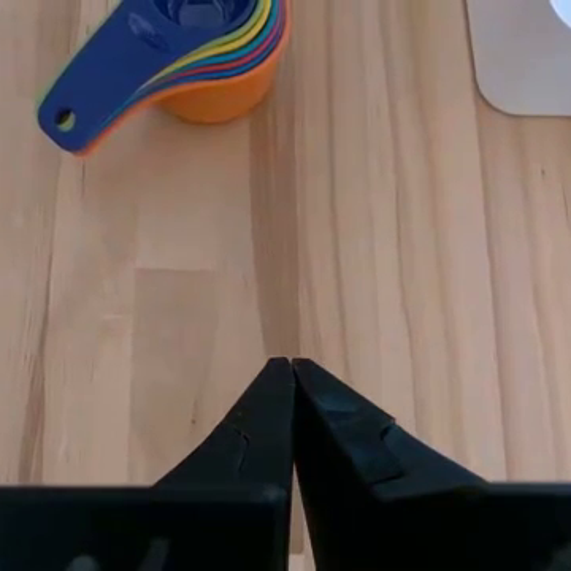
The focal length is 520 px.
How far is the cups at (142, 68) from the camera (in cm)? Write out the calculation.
Physical size ≈ 12.7 cm
Opposite edges: (48, 90), (289, 34)
Size in pixels = √((289 - 48)² + (90 - 34)²) = 247 px
Depth = focal length × physical size / size in pixels = 520 × 12.7 / 247 = 26.7 cm
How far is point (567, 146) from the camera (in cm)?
32.9
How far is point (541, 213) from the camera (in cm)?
31.8
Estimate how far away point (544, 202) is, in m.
0.320
